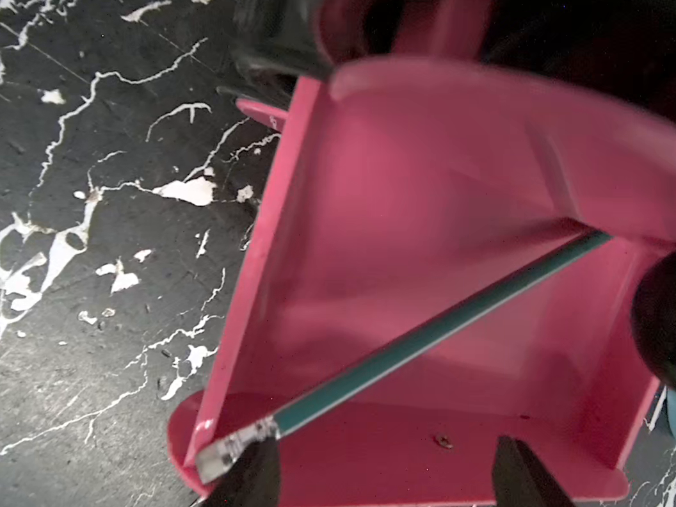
Q1. Shift needed to aim at the teal pencil seen at (431, 332), excluding any forward motion? A rough figure will do. Reply in plain English.
A1. Slide 1 centimetre to the right and 0 centimetres up.

Q2. What forward distance along the approach axis separates the fingertips from the teal pencil seen at (431, 332)? A rough figure will do. Reply in plain English.
A2. It's 4 centimetres.

